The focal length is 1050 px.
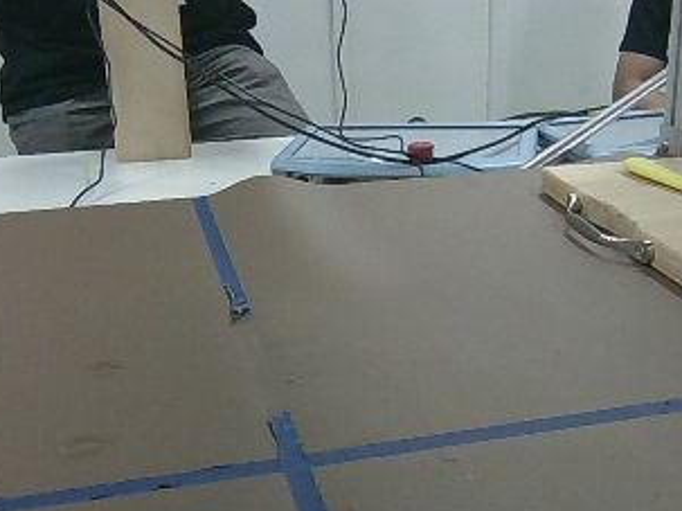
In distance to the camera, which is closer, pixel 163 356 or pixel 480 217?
pixel 163 356

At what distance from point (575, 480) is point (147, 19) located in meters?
1.059

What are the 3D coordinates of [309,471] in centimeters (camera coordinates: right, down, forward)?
(-1.2, 8.0, 38.5)

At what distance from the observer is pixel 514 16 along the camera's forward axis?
2.790m

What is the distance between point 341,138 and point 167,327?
785 mm

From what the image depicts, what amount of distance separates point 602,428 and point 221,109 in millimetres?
1285

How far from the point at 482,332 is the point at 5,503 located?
0.770ft

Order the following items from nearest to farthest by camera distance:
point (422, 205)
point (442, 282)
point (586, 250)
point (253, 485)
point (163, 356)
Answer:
point (253, 485) < point (163, 356) < point (442, 282) < point (586, 250) < point (422, 205)

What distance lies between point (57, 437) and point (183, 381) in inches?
2.57

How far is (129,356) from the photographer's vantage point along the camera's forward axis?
494 mm

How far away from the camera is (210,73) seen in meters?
1.655

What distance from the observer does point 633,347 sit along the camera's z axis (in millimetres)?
480

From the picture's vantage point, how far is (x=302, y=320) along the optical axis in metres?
0.528

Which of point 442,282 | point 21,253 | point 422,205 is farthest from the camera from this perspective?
point 422,205

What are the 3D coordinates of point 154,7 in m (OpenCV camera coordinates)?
(-0.226, -0.301, 1.307)

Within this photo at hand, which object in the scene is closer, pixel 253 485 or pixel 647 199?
pixel 253 485

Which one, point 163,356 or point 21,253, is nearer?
point 163,356

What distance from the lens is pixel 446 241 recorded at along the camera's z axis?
64.5 cm

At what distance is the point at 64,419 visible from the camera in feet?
1.427

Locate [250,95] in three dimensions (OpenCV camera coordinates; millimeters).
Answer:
(-137, -245, 1633)

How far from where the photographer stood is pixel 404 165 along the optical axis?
1147 millimetres

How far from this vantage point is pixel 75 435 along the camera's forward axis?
1.382 feet

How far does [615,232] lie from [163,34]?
32.66 inches
